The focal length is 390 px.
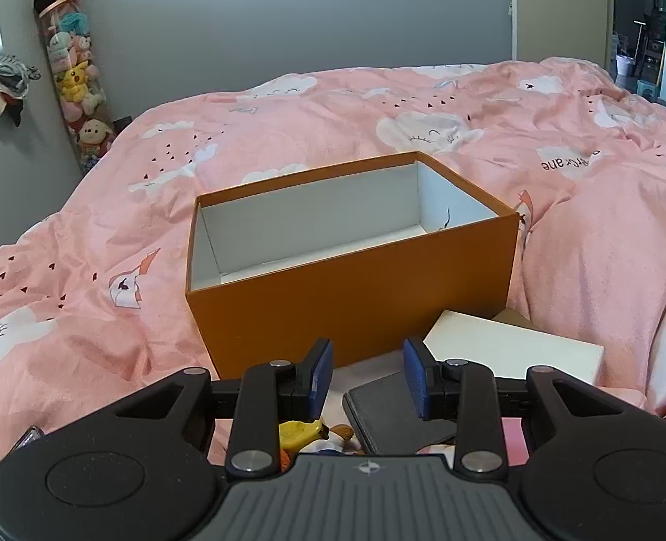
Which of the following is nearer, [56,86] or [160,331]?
[160,331]

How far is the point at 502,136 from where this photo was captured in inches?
26.73

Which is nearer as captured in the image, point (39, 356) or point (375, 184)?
point (39, 356)

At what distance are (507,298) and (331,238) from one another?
0.823 ft

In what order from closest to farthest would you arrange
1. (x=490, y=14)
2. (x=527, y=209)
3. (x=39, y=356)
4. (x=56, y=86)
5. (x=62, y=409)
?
1. (x=62, y=409)
2. (x=39, y=356)
3. (x=527, y=209)
4. (x=56, y=86)
5. (x=490, y=14)

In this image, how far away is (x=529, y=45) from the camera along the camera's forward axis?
5.912 feet

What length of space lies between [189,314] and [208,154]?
38.7cm

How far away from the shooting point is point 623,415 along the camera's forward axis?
0.062 meters

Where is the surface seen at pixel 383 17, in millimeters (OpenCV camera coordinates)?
(242, -1352, 1773)

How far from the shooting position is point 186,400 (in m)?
0.084

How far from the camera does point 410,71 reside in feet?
3.713

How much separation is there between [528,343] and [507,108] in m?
0.763

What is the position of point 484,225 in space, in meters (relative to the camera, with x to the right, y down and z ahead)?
(0.135, -0.040, 0.330)

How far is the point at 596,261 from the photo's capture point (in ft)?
1.067

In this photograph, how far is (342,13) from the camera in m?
1.746

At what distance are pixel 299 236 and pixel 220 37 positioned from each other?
5.847ft

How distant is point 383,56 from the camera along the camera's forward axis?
6.248ft

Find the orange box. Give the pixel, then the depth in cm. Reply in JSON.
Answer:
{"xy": [351, 292], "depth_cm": 32.5}
